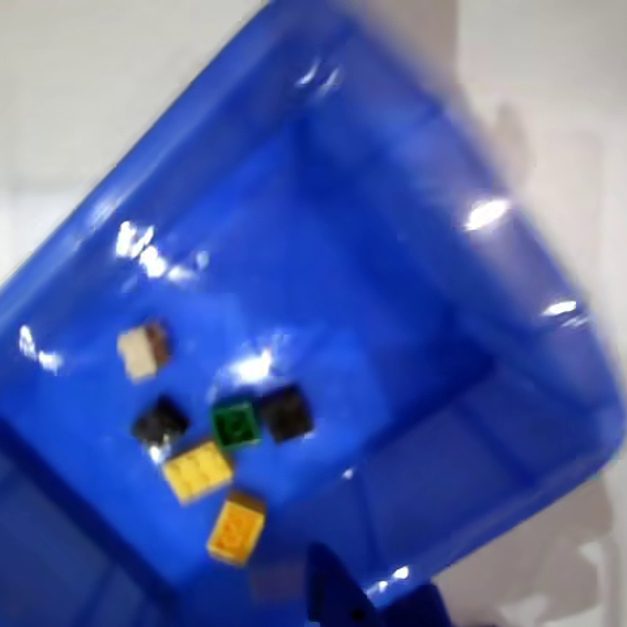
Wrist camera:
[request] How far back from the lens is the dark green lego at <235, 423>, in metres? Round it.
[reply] It's about 0.17 m away.
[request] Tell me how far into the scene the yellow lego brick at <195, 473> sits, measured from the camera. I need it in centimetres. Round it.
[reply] 18 cm, roughly.
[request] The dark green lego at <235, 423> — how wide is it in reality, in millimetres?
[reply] Around 17 mm, I'd say.
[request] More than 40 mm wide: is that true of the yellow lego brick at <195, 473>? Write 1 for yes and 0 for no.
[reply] 0
